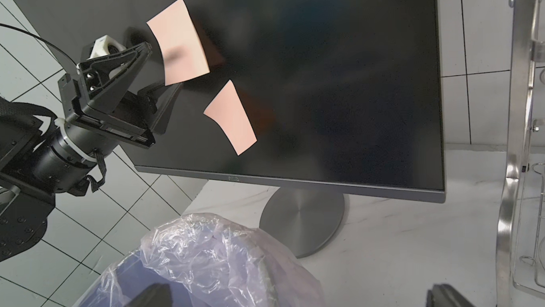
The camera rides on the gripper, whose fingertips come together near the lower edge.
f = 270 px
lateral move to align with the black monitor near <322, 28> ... right by 1.7 cm
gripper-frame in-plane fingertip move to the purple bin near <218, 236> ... left by 7.6 cm, down by 9.0 cm
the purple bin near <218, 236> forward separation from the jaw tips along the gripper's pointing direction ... 12.0 cm
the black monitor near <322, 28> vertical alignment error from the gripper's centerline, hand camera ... up by 6.7 cm
